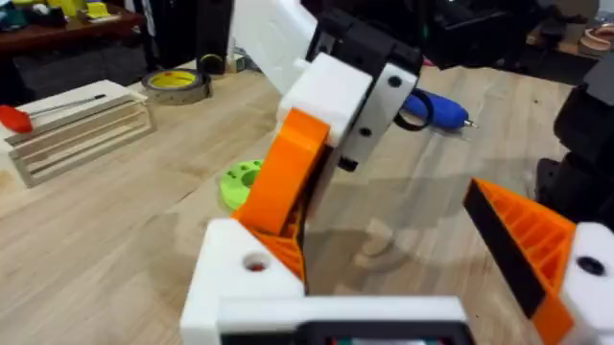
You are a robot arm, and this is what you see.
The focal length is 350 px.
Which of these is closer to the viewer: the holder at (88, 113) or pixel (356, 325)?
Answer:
pixel (356, 325)
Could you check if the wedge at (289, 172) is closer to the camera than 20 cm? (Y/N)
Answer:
Y
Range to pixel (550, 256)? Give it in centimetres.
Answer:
12.0 cm
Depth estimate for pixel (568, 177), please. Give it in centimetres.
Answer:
39.3 cm
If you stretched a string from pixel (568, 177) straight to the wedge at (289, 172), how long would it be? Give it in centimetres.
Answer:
39.7 cm
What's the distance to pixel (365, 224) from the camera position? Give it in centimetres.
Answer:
40.3 cm
